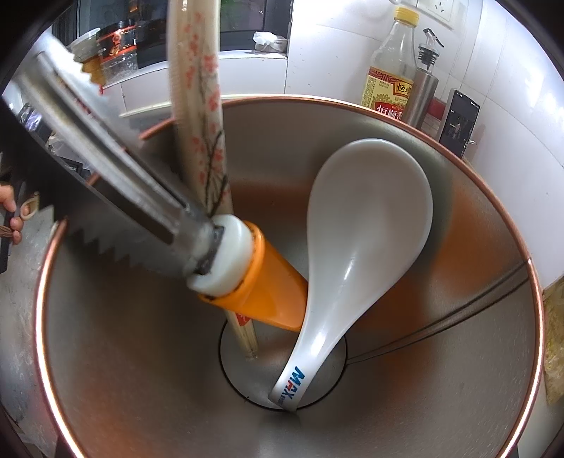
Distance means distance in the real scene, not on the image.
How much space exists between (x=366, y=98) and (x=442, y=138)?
0.470 feet

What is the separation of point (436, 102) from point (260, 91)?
294 millimetres

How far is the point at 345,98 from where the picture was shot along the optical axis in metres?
0.304

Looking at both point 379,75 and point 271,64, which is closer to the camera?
point 379,75

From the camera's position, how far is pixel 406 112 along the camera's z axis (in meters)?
0.254

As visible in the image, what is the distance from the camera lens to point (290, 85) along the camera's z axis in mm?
285

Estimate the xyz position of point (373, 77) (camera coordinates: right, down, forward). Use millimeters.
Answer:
(111, -219, 198)

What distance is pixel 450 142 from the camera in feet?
0.807

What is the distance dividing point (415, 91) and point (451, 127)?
0.079 m

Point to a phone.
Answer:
(458, 123)

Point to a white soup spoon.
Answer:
[367, 218]

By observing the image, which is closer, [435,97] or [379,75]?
[379,75]

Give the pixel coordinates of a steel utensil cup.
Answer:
(458, 352)

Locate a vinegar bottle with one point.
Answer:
(391, 67)

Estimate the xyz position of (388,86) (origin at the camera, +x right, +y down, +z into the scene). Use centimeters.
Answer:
(12.8, -20.2, 19.4)

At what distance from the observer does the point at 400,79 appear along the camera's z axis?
18.1cm

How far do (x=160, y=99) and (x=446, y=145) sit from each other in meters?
0.493

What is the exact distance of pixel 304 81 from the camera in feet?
0.921

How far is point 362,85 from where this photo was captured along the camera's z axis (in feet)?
0.914

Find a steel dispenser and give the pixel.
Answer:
[427, 81]

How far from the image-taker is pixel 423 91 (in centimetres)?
21.5
